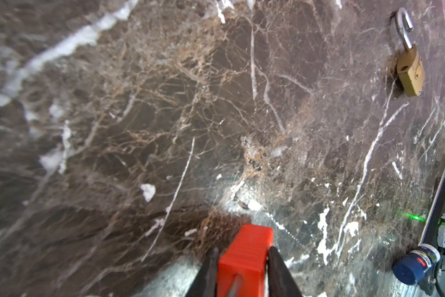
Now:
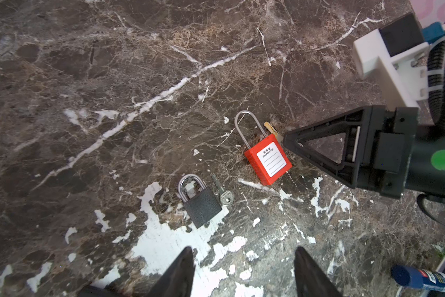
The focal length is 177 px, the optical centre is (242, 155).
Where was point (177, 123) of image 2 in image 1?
out of view
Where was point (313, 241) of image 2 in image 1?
[324, 296]
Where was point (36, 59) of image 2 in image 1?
out of view
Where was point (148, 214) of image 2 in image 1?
out of view
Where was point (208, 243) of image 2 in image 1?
out of view
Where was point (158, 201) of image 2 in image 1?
out of view
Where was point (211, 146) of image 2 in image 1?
[127, 267]
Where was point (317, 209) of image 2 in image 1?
[326, 253]
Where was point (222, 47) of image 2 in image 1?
out of view
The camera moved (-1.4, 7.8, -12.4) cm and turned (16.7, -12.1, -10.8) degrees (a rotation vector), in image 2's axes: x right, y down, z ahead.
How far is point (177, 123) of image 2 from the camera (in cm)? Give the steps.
Same point in image 1: out of view, so can't triangulate
Depth by eye: about 20.0 cm
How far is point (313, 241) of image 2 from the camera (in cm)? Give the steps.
Same point in image 1: (324, 296)
Lens distortion: small, but non-square pixels can throw off triangulation
Depth by eye: about 23.2 cm
